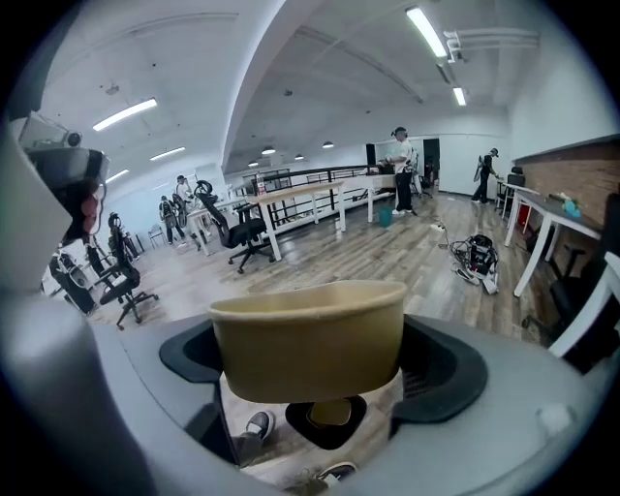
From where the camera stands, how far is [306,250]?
1869 mm

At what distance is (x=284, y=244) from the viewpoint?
2.15 m

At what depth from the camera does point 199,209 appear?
6.882 ft

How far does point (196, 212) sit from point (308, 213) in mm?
2051

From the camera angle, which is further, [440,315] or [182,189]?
[182,189]

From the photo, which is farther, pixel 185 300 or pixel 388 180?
pixel 388 180

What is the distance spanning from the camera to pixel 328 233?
7.365 feet

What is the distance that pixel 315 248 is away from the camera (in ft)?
6.16

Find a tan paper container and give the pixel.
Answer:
(308, 339)

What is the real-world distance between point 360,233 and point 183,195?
14.305ft

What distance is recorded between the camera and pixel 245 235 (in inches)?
61.95

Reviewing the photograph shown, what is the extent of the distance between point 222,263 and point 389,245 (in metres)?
2.24

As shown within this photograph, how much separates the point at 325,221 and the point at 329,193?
0.65m

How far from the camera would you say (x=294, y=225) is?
2670 millimetres

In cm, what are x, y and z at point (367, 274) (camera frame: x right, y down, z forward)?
(50.8, 27.2, 126.7)

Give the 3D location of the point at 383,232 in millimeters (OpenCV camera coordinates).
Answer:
(1032, -170, 1991)

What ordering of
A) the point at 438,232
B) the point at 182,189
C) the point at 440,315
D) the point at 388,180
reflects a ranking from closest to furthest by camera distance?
1. the point at 440,315
2. the point at 438,232
3. the point at 388,180
4. the point at 182,189

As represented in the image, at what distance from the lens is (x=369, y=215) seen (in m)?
2.38
